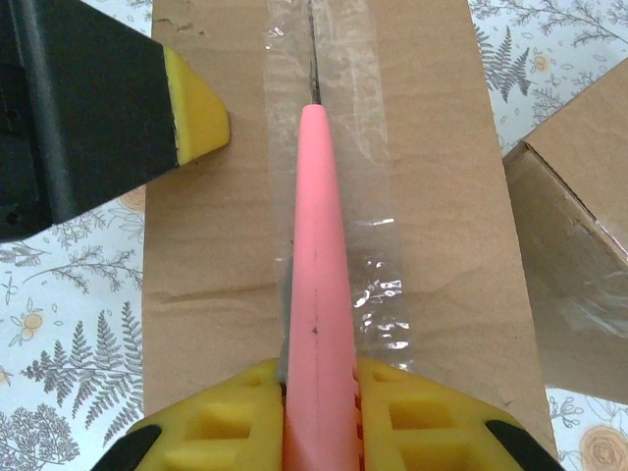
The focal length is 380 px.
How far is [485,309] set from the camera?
0.135 m

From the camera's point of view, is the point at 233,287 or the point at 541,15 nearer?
the point at 233,287

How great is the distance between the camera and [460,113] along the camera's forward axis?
0.151 m

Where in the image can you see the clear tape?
(371, 147)

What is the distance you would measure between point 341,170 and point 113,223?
23.8 centimetres

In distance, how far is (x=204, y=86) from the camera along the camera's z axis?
0.129 m

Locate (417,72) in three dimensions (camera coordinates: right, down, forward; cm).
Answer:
(4.1, -6.6, 15.4)

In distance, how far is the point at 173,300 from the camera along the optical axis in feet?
0.434

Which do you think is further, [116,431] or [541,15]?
[541,15]

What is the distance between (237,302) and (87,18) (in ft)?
0.303

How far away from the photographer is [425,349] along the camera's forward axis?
13.1 cm

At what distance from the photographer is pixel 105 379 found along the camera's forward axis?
0.926ft

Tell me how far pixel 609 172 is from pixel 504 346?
8.0cm

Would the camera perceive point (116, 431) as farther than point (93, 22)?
Yes

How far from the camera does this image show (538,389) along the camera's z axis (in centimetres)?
13.0

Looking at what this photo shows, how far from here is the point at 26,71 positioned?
0.308 feet

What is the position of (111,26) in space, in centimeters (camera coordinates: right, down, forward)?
(-5.5, -5.6, 10.1)

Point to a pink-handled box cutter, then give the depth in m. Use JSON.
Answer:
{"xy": [317, 244], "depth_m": 0.087}

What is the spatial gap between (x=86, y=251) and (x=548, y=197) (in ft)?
1.032
